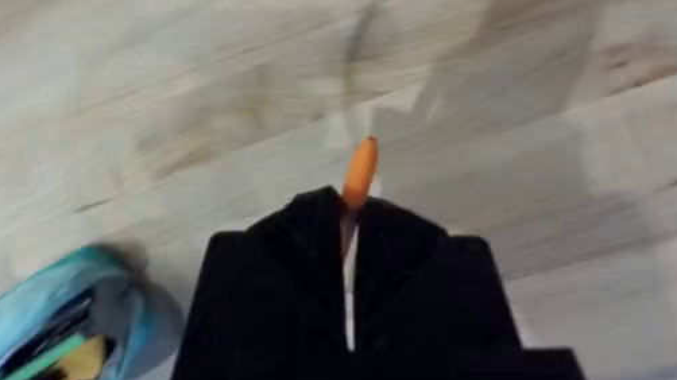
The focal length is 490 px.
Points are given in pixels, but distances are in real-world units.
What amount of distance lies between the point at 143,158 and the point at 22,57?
113 mm

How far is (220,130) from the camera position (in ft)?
1.08

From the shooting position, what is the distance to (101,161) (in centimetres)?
35.4

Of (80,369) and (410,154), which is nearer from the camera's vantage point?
(410,154)

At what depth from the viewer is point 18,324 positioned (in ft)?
1.08

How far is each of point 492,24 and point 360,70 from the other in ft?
0.26

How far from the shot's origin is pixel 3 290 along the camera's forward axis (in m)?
0.41

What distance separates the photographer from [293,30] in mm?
302

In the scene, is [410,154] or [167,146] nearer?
[410,154]

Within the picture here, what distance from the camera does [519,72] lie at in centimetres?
28.0

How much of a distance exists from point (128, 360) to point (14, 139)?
0.611 ft

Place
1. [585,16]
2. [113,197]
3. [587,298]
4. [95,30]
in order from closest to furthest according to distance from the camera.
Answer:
[585,16] → [587,298] → [95,30] → [113,197]

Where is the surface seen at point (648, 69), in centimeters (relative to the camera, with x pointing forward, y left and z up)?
(26.5, -17.0, 6.6)

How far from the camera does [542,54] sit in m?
0.28

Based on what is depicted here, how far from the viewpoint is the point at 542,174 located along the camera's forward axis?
291 mm

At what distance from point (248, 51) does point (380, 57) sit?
0.09 m

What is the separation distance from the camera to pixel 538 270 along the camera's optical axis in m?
0.31

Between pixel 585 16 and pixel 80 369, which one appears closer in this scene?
pixel 585 16

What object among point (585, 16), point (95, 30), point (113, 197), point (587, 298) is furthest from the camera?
point (113, 197)

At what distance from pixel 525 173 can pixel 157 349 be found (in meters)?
0.30

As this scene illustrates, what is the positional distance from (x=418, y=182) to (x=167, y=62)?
18.2 centimetres

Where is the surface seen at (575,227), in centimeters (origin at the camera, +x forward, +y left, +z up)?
(29.5, -14.2, -2.2)

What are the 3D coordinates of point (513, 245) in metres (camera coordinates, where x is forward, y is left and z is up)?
(0.305, -0.108, -0.035)
